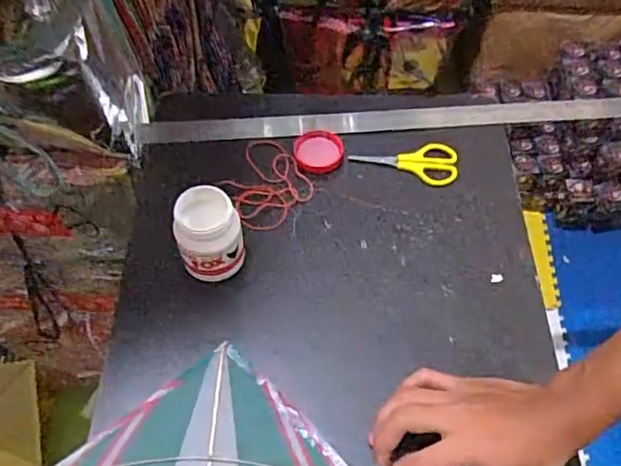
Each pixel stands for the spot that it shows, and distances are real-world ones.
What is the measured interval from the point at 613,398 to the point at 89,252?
62.7 cm

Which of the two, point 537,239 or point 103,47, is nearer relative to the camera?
point 103,47

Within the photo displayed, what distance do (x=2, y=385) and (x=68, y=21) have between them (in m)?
0.759

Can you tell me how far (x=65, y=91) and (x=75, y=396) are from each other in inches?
27.93

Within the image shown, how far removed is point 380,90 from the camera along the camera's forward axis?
1.421m

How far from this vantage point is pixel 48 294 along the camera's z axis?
0.862m

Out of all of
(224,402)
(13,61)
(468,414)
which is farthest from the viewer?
(13,61)

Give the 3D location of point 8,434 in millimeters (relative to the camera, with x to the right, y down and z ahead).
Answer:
(-546, 364, 1057)

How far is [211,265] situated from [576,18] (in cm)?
117.3

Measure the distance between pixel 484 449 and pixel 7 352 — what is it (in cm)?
88.9

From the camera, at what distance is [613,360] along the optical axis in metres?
0.418

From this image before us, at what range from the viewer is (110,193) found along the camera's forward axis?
69.5cm

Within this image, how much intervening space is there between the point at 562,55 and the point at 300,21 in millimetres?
609

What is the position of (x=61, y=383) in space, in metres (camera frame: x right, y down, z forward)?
(-0.461, 0.279, 1.086)

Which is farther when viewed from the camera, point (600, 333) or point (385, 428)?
point (600, 333)

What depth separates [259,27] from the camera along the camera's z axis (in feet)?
4.391

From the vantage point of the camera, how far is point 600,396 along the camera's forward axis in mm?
419

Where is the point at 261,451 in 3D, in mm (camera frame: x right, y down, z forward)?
(-39, 175, 470)

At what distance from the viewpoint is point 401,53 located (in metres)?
1.299

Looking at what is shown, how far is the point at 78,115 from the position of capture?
620 millimetres

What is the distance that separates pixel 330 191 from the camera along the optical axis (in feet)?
1.997

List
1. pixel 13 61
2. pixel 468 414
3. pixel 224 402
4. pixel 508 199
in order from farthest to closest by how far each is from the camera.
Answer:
pixel 508 199 → pixel 13 61 → pixel 224 402 → pixel 468 414
